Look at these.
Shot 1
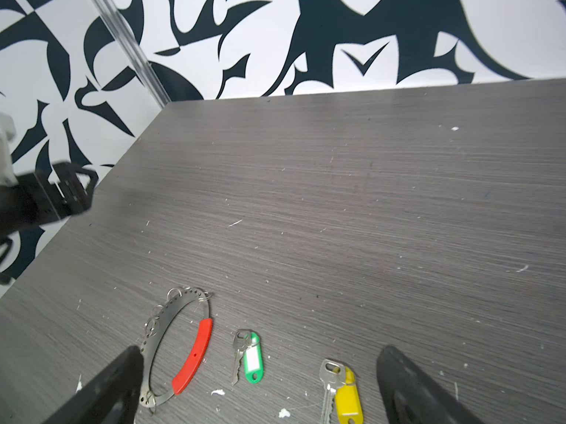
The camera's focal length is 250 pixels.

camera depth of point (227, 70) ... 62 cm
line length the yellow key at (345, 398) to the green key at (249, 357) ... 11 cm
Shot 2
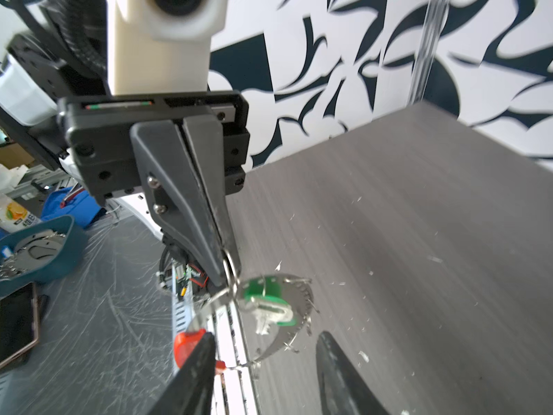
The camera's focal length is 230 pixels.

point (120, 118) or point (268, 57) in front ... point (120, 118)
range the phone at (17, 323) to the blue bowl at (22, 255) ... 20 cm
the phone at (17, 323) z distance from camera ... 47 cm
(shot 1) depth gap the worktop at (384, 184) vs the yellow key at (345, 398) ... 14 cm
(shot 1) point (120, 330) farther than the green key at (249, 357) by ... 6 cm
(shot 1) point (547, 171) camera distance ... 33 cm
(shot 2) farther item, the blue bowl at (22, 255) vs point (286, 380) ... the blue bowl at (22, 255)
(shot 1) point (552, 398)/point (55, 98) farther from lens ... point (55, 98)
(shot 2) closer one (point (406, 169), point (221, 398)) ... point (221, 398)
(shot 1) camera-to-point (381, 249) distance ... 32 cm
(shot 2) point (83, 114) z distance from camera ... 10 cm
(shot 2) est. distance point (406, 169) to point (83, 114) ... 64 cm
